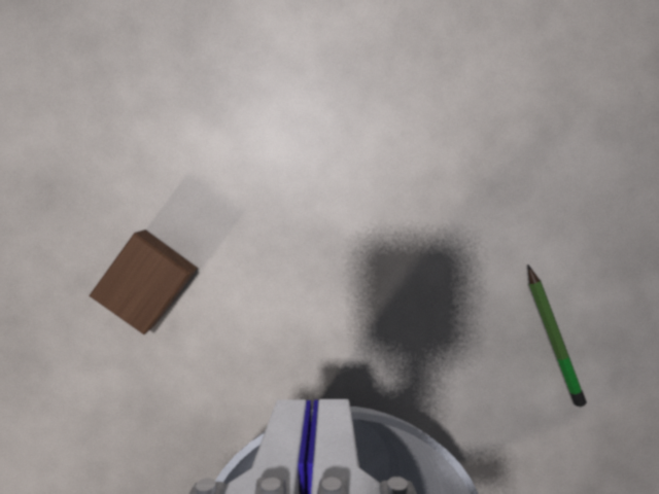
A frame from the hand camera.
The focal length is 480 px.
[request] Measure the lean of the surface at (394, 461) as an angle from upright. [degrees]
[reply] 33
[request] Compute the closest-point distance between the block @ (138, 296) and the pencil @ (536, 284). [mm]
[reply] 196
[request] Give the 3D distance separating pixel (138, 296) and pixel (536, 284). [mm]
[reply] 230
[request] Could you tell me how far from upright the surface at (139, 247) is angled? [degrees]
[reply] 89
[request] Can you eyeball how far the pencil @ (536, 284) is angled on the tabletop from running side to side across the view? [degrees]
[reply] 67
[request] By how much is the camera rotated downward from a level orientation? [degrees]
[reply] 82
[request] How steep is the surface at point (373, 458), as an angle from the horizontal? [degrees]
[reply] 0
